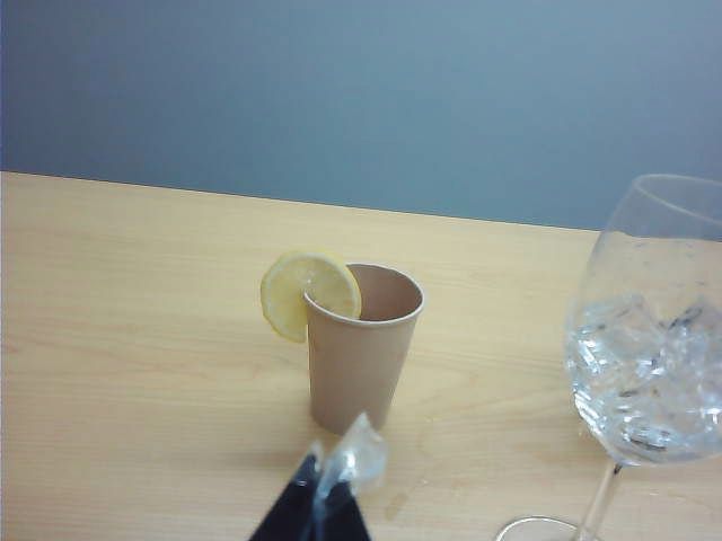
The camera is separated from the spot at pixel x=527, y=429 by 36 cm.
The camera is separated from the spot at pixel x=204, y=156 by 70 cm.
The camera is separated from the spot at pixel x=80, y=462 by 29 cm.
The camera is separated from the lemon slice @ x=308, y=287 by 30 cm.
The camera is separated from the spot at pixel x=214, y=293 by 47 cm.
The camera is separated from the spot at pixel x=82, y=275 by 47 cm.
